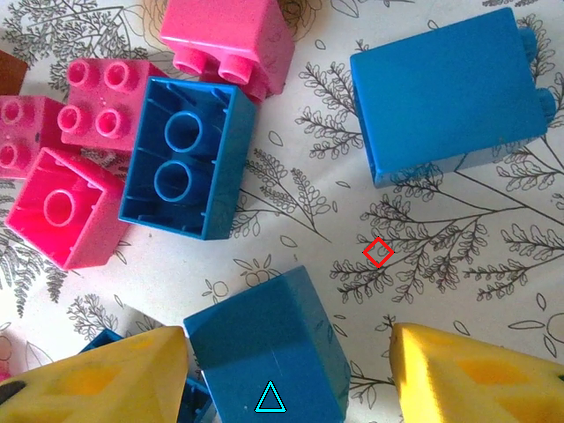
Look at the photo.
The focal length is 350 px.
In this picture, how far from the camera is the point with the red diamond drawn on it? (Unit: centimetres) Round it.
11 centimetres
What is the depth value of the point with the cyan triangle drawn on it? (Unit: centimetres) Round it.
9 centimetres
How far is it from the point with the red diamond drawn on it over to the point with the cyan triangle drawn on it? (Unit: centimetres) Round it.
5 centimetres
